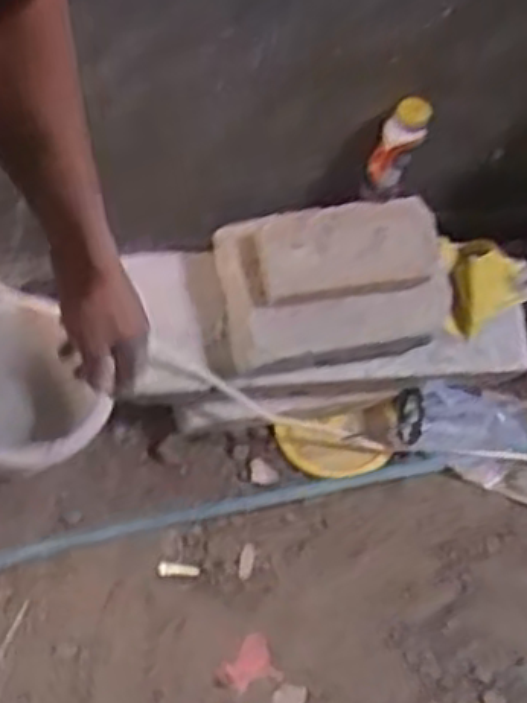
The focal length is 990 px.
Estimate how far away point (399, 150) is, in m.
1.283
